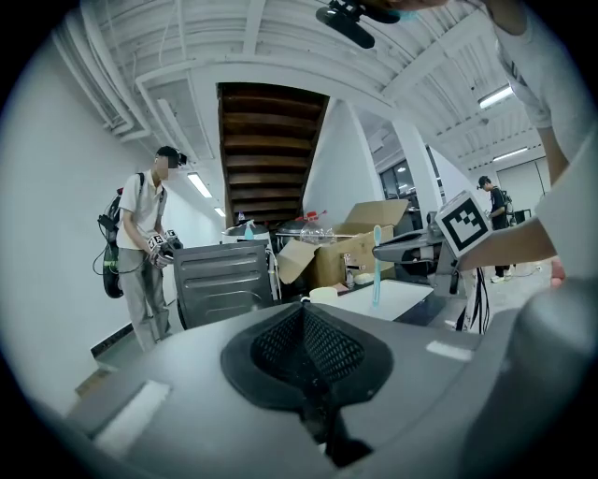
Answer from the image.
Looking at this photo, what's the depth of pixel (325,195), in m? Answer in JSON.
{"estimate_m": 1.89}
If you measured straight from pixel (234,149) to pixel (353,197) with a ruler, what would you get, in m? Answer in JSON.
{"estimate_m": 1.51}
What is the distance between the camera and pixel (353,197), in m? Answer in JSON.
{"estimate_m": 1.39}
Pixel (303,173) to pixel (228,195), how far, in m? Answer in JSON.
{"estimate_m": 1.17}
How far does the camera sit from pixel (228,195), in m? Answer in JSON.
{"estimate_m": 1.86}
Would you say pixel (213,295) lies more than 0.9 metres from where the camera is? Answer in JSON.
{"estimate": false}
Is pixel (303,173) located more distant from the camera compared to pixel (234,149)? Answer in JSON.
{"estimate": true}
